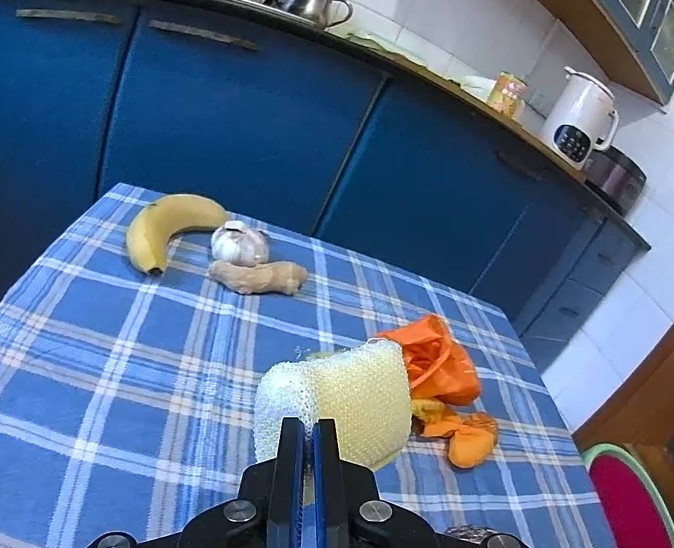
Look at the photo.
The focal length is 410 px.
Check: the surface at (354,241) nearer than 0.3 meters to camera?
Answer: No.
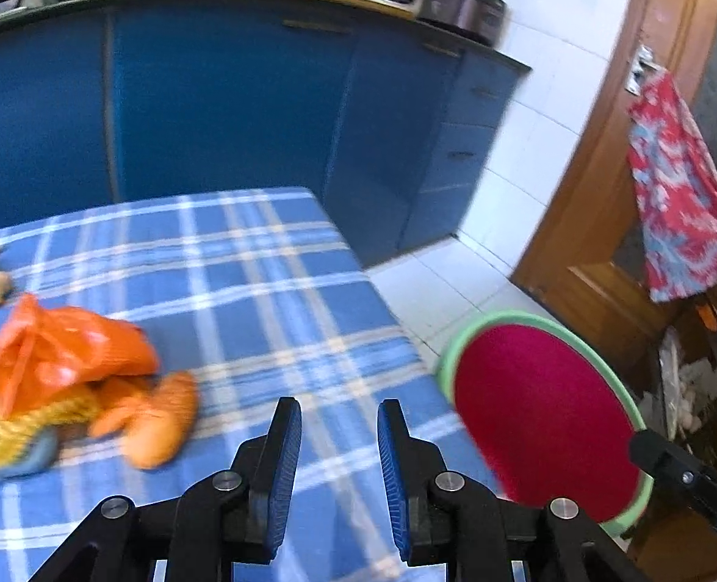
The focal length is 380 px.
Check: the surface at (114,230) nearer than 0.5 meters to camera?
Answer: Yes.
